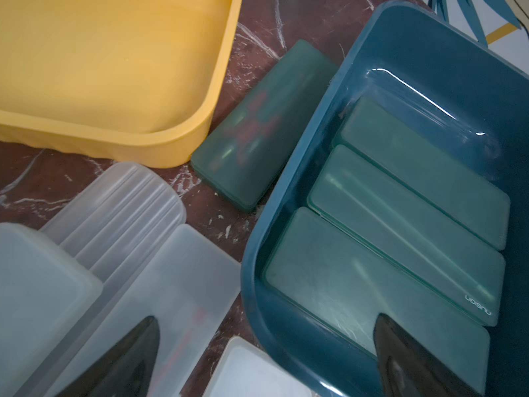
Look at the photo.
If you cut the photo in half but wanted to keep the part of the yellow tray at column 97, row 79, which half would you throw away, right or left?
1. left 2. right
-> 2
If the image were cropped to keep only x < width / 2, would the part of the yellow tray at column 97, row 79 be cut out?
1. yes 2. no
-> 2
